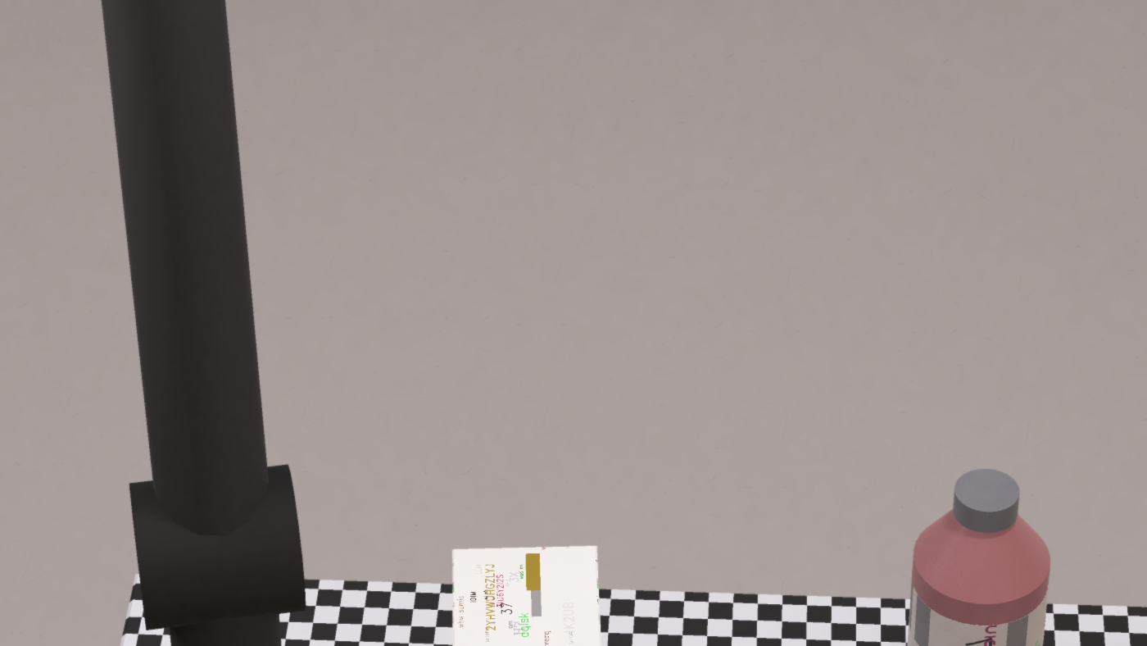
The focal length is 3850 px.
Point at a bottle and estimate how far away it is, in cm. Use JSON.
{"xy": [980, 570], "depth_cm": 177.9}
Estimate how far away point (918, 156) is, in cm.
332.0
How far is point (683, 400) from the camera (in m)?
3.070
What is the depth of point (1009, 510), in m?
1.771
